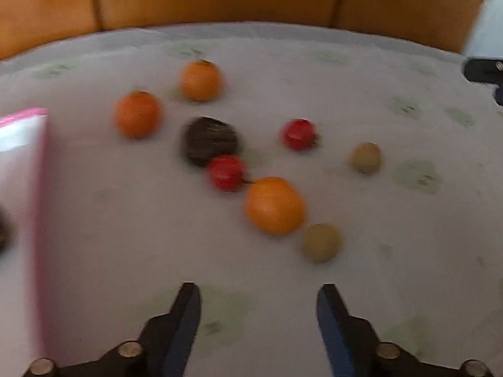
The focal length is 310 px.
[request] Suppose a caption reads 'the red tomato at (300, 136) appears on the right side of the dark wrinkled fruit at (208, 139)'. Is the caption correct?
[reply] yes
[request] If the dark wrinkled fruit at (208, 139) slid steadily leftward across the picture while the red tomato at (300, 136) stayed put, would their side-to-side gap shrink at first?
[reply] no
